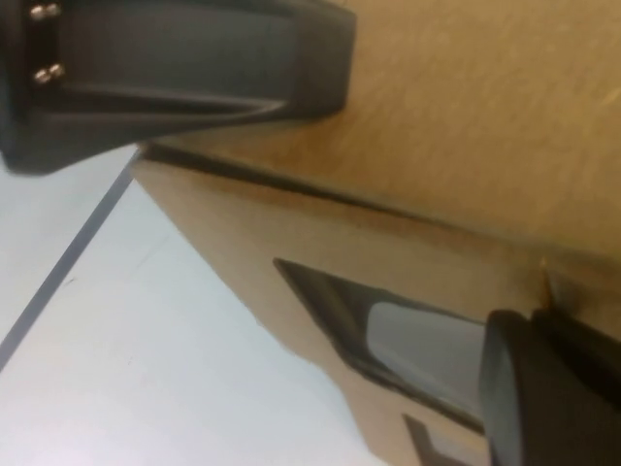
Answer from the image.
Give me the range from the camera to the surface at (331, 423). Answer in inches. The camera is separated from the surface at (331, 423) by 16.6 in.
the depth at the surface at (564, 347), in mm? In camera coordinates, the surface at (564, 347) has a depth of 94 mm.
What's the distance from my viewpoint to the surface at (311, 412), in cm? The surface at (311, 412) appears at a camera distance of 43.3 cm.
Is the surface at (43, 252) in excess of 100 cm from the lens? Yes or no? No.
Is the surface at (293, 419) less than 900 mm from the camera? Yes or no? Yes.
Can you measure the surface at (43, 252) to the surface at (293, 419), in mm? Taking depth into account, the surface at (43, 252) and the surface at (293, 419) are 391 mm apart.
